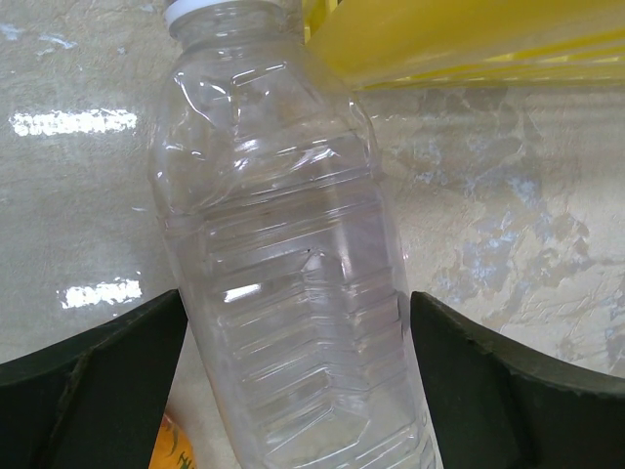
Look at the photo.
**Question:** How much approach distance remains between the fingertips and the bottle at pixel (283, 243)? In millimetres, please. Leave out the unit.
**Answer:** 16

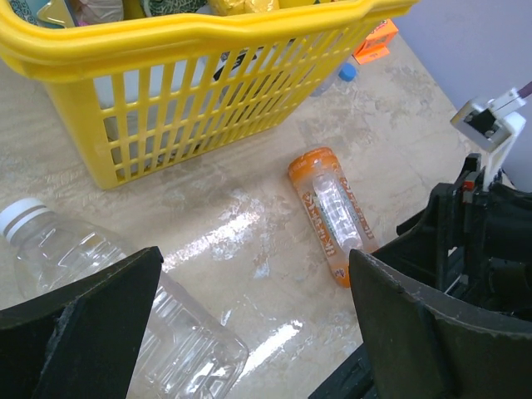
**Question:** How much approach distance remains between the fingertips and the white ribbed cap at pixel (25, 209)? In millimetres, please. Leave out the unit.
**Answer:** 92

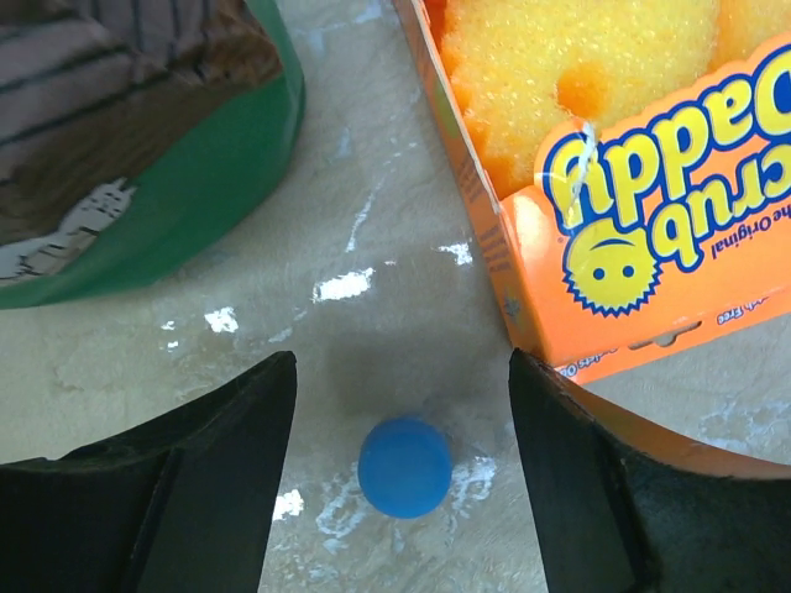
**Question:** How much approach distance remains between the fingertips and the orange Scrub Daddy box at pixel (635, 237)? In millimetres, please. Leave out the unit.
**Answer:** 13

